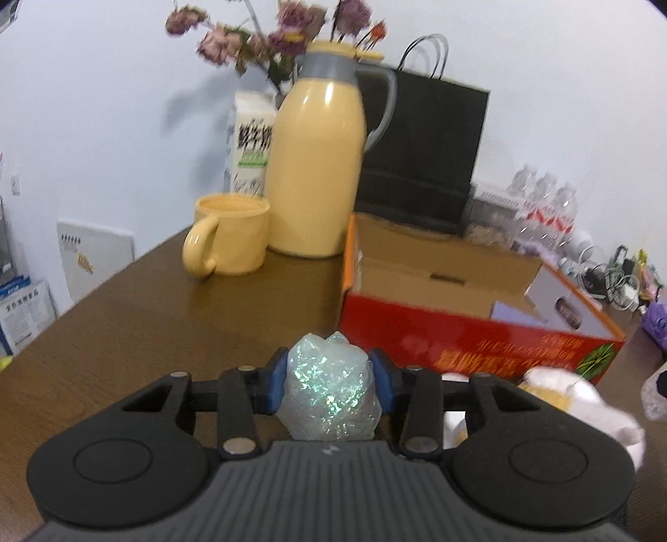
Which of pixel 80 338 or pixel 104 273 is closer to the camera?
pixel 80 338

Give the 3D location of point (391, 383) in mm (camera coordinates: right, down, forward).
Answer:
(21, 37, 106)

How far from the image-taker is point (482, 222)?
1.743ft

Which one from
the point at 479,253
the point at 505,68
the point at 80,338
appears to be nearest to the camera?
the point at 80,338

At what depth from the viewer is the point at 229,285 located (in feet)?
1.12

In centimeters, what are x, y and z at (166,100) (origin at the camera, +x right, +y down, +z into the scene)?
(-41.3, -44.6, 60.3)

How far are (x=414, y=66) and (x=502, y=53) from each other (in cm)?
21.3

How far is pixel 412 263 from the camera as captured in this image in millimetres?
453

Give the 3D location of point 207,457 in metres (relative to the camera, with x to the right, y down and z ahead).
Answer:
(-0.026, 0.037, 0.054)

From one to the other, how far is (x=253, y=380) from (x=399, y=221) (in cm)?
50.5

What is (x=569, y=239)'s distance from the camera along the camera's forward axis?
584 millimetres

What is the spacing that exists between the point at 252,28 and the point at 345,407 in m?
0.75

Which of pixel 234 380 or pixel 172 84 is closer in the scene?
pixel 234 380

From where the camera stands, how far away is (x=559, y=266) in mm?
636

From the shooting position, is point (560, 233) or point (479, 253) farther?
point (560, 233)

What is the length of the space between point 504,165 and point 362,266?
0.44 m

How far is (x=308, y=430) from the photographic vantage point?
124 mm

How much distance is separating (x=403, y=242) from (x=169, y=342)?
33.3 centimetres

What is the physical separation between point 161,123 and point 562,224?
1002 mm

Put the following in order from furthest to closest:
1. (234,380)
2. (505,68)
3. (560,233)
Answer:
1. (560,233)
2. (505,68)
3. (234,380)

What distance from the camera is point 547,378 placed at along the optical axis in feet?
0.71

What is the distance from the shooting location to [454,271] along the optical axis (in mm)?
450

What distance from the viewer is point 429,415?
0.07 m
